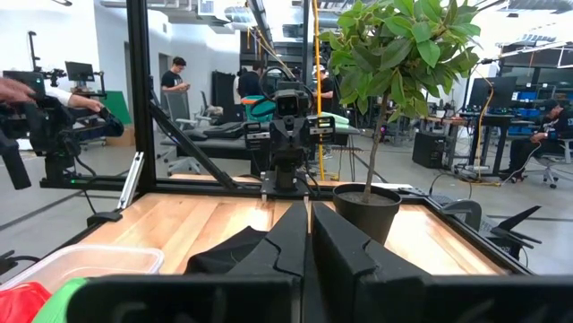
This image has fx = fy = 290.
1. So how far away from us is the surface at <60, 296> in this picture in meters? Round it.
Depth: 0.2 m.
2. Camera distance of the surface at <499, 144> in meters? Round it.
Depth: 4.3 m.
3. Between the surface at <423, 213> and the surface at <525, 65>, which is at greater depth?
That's the surface at <525, 65>.
